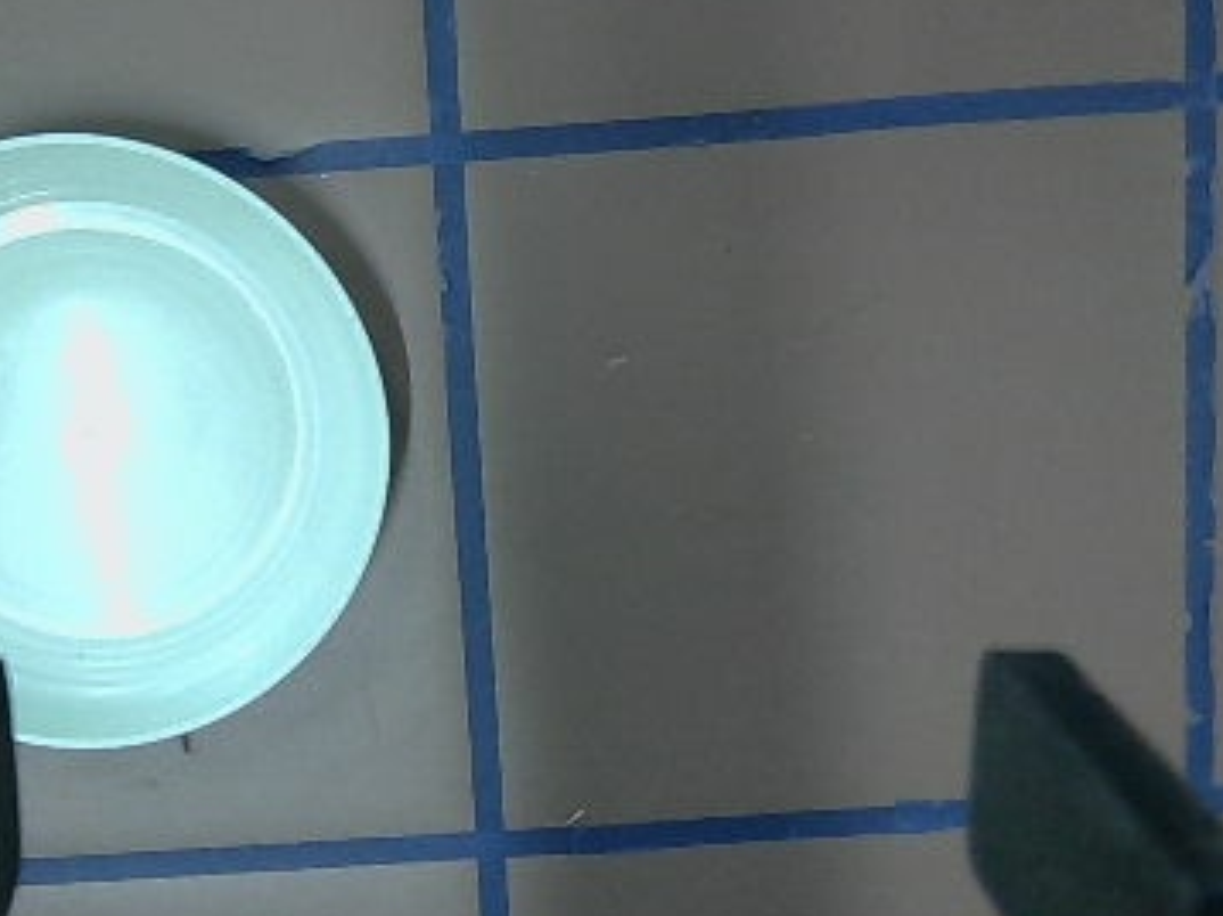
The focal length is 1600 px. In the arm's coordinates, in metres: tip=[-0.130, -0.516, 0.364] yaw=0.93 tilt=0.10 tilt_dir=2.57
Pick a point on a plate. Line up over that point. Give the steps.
Plate: pixel (80, 411)
Where the gripper would land: (445, 299)
Error right in the image ~ -0.119 m
Error up in the image ~ -0.035 m
Image right, in the arm's axes = (cos(yaw), sin(yaw)) = (cos(0.93), sin(0.93)) = (0.598, 0.802)
Image up, in the arm's axes = (-sin(yaw), cos(yaw)) = (-0.802, 0.598)
Move = error right * image right + error up * image up = -0.119 * (0.598, 0.802) + (-0.035) * (-0.802, 0.598) = (-0.043, -0.116) m
Target = tip + move = (-0.130, -0.516) + (-0.043, -0.116) = (-0.173, -0.632) m
Distance to move = sqrt((-0.043)**2 + (-0.116)**2) = 0.124 m
Already lined up (within 0.02 m)? 0.124 >= 0.02, so no
